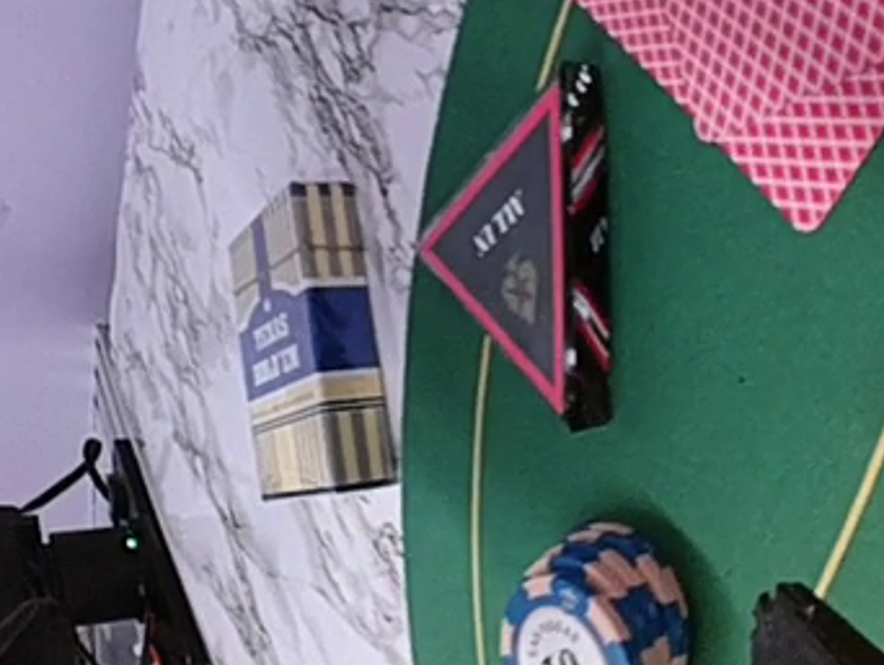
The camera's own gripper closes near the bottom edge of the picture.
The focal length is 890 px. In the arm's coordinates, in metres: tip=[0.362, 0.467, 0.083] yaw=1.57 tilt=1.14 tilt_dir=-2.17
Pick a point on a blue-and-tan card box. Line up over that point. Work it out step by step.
Blue-and-tan card box: at (314, 379)
Where the gripper would land: (786, 542)
Gap right in the image ≈ -0.143 m
Gap up in the image ≈ 0.016 m
Image right, in the arm's axes = (cos(yaw), sin(yaw)) = (cos(1.57), sin(1.57)) = (0.001, 1.000)
Image up, in the arm's axes = (-sin(yaw), cos(yaw)) = (-1.000, 0.001)
Move = gap right × image right + gap up × image up = -0.143 × (0.001, 1.000) + 0.016 × (-1.000, 0.001) = (-0.016, -0.143) m
Goal = tip + move = (0.362, 0.467) + (-0.016, -0.143) = (0.346, 0.324) m
Length of the move = √((-0.016)² + (-0.143)²) = 0.144 m
Lined up already (within 0.02 m)? 0.144 ≥ 0.02, so no
